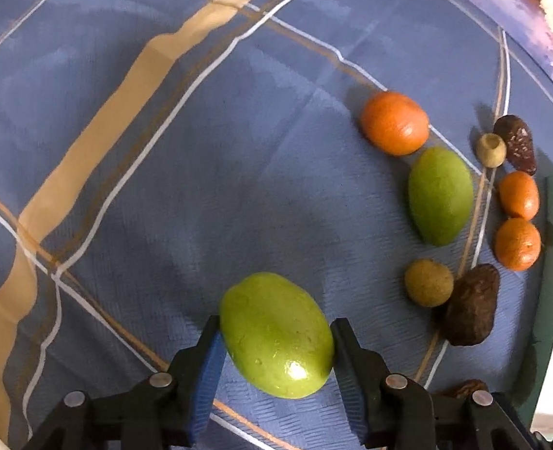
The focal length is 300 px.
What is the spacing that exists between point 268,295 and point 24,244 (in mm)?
132

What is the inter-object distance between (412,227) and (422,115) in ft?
0.201

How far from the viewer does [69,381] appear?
104mm

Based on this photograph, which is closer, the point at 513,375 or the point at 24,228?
the point at 24,228

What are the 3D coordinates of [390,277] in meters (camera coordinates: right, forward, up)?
(0.058, 0.142, -0.026)

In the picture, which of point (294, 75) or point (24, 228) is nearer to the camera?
point (24, 228)

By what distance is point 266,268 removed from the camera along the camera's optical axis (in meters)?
0.133

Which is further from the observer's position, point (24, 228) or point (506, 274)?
point (506, 274)

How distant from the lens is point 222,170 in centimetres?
14.0

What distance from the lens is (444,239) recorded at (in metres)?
0.135

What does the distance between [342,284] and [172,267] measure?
7.9 cm

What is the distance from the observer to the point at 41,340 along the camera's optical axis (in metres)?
0.106

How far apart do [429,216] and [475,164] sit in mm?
81

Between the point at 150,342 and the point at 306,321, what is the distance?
0.241 ft

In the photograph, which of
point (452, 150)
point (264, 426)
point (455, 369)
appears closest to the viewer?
point (264, 426)

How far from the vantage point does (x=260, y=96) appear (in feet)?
0.497

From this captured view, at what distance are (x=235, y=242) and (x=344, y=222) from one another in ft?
0.177

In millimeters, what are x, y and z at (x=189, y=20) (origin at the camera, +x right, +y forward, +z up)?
(-57, 158, 137)

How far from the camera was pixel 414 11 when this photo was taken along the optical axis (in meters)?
0.197

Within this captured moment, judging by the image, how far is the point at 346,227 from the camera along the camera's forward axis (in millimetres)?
143

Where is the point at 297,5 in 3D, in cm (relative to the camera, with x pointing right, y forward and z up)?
(1.5, 17.4, 16.1)

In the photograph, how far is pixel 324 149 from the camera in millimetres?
150

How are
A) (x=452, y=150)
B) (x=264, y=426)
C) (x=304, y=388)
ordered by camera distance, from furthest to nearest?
(x=452, y=150) → (x=264, y=426) → (x=304, y=388)
